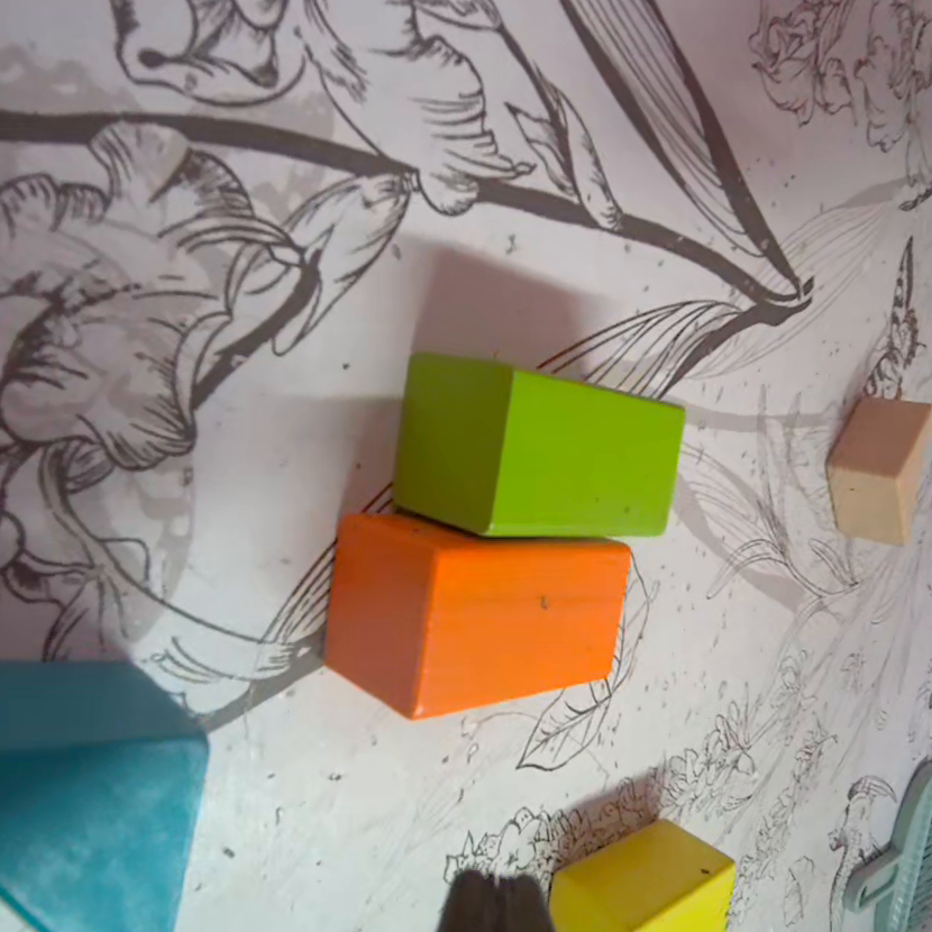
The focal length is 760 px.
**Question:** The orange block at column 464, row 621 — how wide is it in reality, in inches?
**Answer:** about 1.2 inches

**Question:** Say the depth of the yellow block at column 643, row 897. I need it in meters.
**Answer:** about 0.221 meters

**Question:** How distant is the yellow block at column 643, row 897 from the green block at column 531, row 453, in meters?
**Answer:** about 0.146 meters

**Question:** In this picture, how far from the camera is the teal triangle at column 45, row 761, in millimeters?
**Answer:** about 90 millimeters

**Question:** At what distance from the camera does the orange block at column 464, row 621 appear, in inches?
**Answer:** about 5.4 inches

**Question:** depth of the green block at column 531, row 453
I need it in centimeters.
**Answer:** about 14.2 centimeters

